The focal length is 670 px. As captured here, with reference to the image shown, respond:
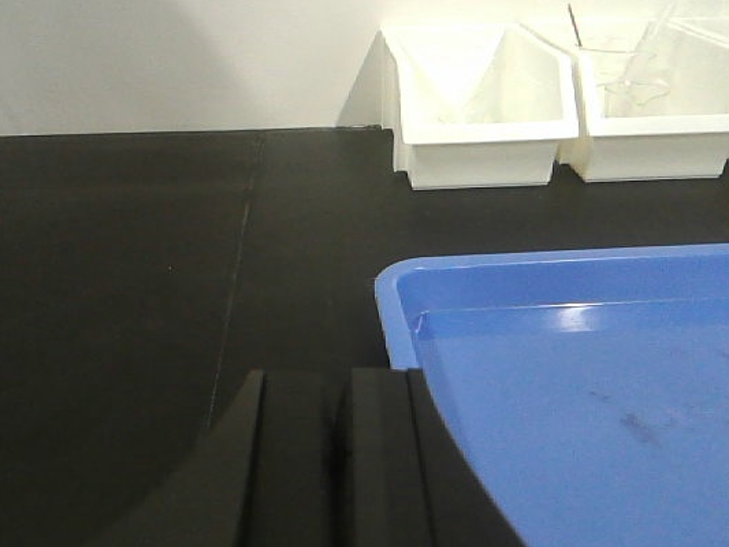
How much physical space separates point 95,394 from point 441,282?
0.215 meters

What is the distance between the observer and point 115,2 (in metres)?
0.694

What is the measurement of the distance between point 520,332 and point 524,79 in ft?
1.127

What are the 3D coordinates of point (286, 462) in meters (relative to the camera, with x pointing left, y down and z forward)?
(0.011, 0.025, 0.092)

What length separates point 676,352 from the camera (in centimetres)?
41.0

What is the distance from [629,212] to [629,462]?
0.298 metres

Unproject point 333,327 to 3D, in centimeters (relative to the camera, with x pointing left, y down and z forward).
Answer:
(2.1, 3.5, 44.0)

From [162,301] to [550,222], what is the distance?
32.0 cm

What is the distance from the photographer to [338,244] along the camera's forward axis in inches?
21.18

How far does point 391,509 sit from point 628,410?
32.0cm

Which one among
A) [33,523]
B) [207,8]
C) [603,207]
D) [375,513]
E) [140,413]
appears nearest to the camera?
[375,513]

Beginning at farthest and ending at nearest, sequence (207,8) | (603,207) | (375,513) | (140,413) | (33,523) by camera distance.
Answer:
(207,8), (603,207), (140,413), (33,523), (375,513)

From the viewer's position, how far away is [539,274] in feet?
1.411

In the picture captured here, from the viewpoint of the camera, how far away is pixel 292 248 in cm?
53.4

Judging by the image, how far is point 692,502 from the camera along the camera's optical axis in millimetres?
320

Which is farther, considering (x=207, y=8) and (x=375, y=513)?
(x=207, y=8)

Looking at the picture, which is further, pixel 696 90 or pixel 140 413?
pixel 696 90

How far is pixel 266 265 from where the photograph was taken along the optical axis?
20.15 inches

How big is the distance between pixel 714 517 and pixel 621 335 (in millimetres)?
130

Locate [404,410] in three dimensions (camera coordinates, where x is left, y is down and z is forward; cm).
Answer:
(-0.6, 2.1, 10.3)

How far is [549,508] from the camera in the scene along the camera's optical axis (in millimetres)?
318

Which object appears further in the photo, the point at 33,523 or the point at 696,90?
the point at 696,90

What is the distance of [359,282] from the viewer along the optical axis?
0.488 m
